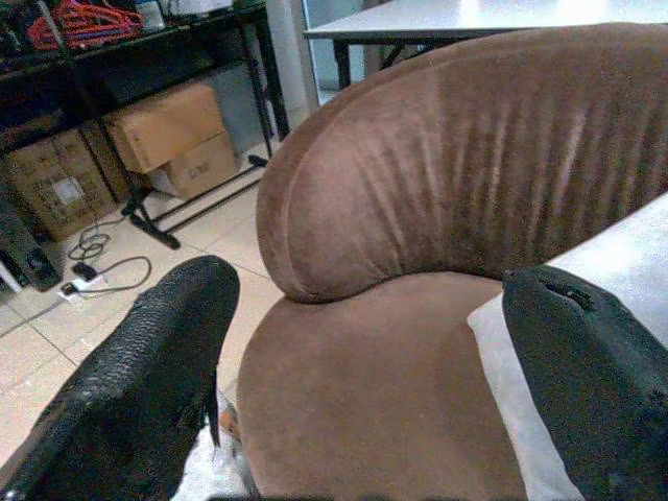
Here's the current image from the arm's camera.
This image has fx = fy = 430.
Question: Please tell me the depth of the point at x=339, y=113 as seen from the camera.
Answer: roughly 67.3 cm

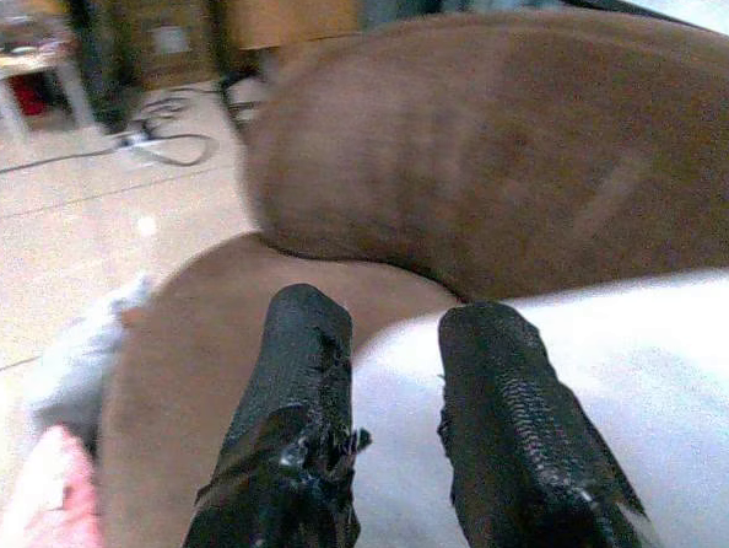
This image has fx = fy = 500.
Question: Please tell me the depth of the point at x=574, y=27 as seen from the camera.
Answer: roughly 57.2 cm

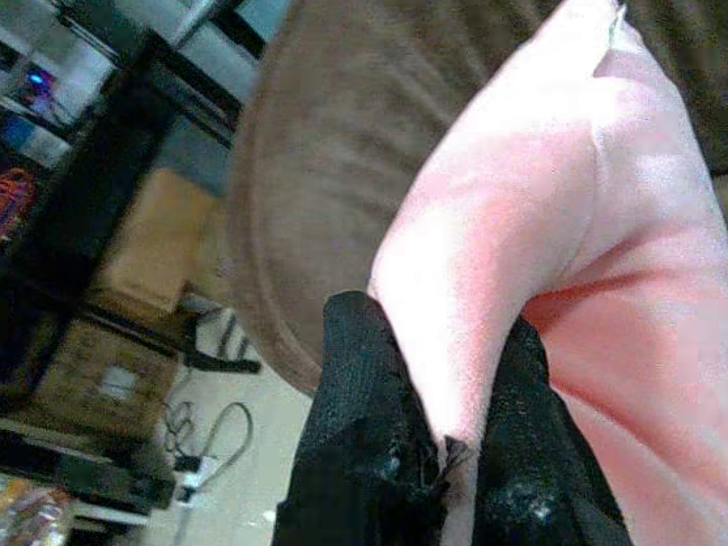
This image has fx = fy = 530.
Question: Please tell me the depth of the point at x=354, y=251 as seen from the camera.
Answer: roughly 48.2 cm

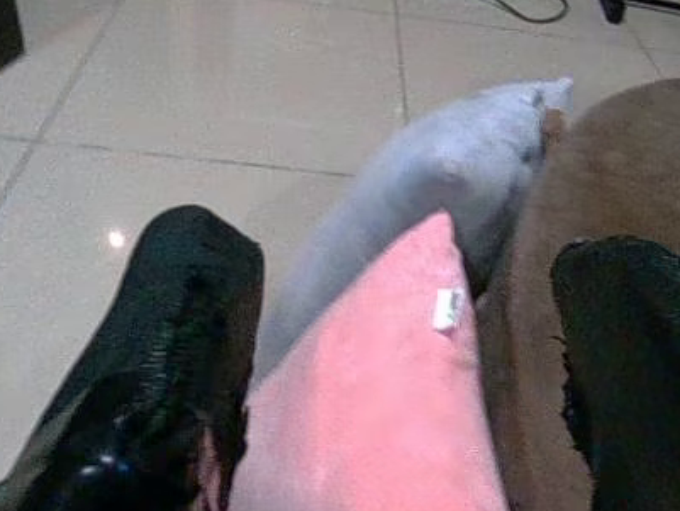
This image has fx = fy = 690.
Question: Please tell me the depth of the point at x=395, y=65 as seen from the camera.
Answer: roughly 125.8 cm

